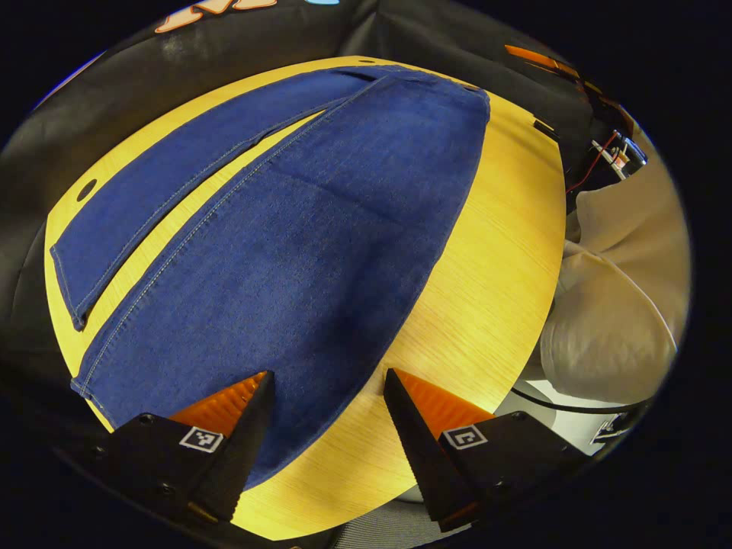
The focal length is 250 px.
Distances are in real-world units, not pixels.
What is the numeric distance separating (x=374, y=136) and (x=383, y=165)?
5.4cm

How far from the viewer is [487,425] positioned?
0.240 feet

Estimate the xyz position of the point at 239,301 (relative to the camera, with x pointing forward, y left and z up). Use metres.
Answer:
(0.151, 0.086, -0.021)

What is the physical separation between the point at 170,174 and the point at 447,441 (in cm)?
34.8

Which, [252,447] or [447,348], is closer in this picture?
[252,447]

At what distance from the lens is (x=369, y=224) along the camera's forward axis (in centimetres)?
18.6

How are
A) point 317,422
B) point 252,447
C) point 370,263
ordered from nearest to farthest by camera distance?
point 252,447 → point 317,422 → point 370,263

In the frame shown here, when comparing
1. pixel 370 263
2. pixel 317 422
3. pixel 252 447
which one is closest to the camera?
pixel 252 447

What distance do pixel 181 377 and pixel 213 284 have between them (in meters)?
0.085

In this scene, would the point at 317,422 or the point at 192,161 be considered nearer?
the point at 317,422

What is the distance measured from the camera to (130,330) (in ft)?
0.412

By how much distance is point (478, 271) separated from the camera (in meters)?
0.186

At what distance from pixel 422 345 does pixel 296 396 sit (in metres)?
0.093

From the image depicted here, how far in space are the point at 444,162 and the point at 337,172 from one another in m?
0.115

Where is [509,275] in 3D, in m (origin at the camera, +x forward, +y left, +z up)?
(0.189, -0.128, 0.000)

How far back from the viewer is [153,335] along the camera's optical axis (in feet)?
0.427

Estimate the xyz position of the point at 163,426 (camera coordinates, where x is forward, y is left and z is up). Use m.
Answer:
(0.051, 0.075, -0.069)

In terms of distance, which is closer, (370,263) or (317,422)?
(317,422)

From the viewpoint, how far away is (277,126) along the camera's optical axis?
0.750 feet

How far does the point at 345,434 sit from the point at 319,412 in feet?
0.090

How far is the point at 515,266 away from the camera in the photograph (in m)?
0.193

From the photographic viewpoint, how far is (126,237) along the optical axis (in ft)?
0.513

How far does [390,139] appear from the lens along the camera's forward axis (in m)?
0.225
